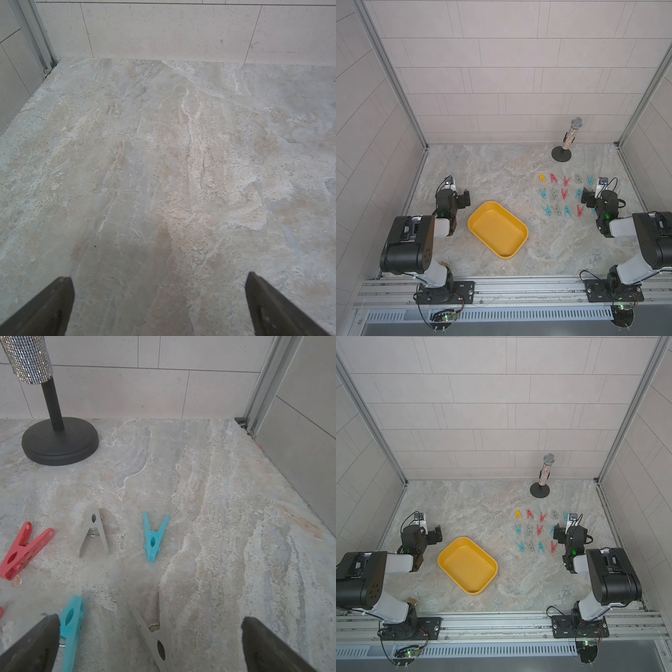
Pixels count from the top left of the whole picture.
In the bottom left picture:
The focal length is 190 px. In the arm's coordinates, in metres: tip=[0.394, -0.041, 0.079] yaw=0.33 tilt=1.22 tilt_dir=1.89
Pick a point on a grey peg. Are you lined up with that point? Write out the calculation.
Grey peg: pixel (156, 633)
Where the gripper would land if lowered straight down: (147, 650)
Error right in the image ≈ 0.006 m
Error up in the image ≈ 0.009 m
Image right, in the arm's axes = (cos(yaw), sin(yaw)) = (cos(0.33), sin(0.33)) = (0.946, 0.324)
Image up, in the arm's axes = (-sin(yaw), cos(yaw)) = (-0.324, 0.946)
Move = error right × image right + error up × image up = 0.006 × (0.946, 0.324) + 0.009 × (-0.324, 0.946) = (0.003, 0.010) m
New position = tip + move = (0.394, -0.041) + (0.003, 0.010) = (0.397, -0.031) m
Length of the move = √(0.003² + 0.010²) = 0.010 m
Lined up (within 0.02 m)? 0.010 < 0.02, so yes
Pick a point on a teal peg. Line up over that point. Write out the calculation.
Teal peg: pixel (71, 626)
Where the gripper would land if lowered straight down: (147, 650)
Error right in the image ≈ -0.057 m
Error up in the image ≈ 0.012 m
Image right, in the arm's axes = (cos(yaw), sin(yaw)) = (cos(0.33), sin(0.33)) = (0.946, 0.324)
Image up, in the arm's axes = (-sin(yaw), cos(yaw)) = (-0.324, 0.946)
Move = error right × image right + error up × image up = -0.057 × (0.946, 0.324) + 0.012 × (-0.324, 0.946) = (-0.058, -0.007) m
New position = tip + move = (0.394, -0.041) + (-0.058, -0.007) = (0.336, -0.048) m
Length of the move = √((-0.058)² + (-0.007)²) = 0.058 m
Lined up before the move (within 0.02 m)? 0.058 ≥ 0.02, so no
